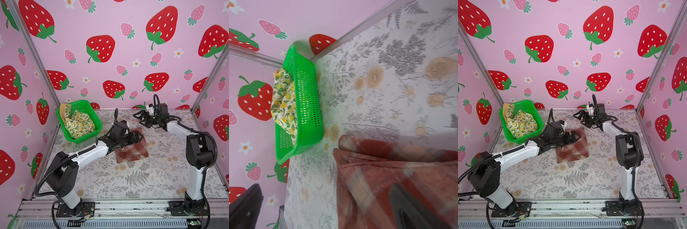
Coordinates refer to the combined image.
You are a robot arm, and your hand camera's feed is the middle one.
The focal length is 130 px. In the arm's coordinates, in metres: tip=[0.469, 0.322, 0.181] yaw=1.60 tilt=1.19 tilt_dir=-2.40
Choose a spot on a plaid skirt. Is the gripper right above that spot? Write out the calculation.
Plaid skirt: at (416, 185)
Where the gripper would land: (412, 179)
Gap right in the picture ≈ 0.003 m
Gap up in the picture ≈ -0.005 m
Picture right, in the arm's axes = (cos(yaw), sin(yaw)) = (cos(1.60), sin(1.60)) = (-0.029, 1.000)
Picture up, in the arm's axes = (-sin(yaw), cos(yaw)) = (-1.000, -0.029)
Move = gap right * picture right + gap up * picture up = 0.003 * (-0.029, 1.000) + (-0.005) * (-1.000, -0.029) = (0.005, 0.003) m
Goal = tip + move = (0.469, 0.322) + (0.005, 0.003) = (0.474, 0.325) m
Length of the move = sqrt(0.005^2 + 0.003^2) = 0.006 m
Lined up (within 0.02 m)? 0.006 < 0.02, so yes
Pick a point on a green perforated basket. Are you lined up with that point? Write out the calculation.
Green perforated basket: at (309, 98)
Where the gripper would land: (412, 179)
Gap right in the picture ≈ -0.265 m
Gap up in the picture ≈ 0.199 m
Picture right, in the arm's axes = (cos(yaw), sin(yaw)) = (cos(1.60), sin(1.60)) = (-0.029, 1.000)
Picture up, in the arm's axes = (-sin(yaw), cos(yaw)) = (-1.000, -0.029)
Move = gap right * picture right + gap up * picture up = -0.265 * (-0.029, 1.000) + 0.199 * (-1.000, -0.029) = (-0.191, -0.271) m
Goal = tip + move = (0.469, 0.322) + (-0.191, -0.271) = (0.278, 0.051) m
Length of the move = sqrt((-0.191)^2 + (-0.271)^2) = 0.332 m
Lined up (within 0.02 m)? 0.332 >= 0.02, so no
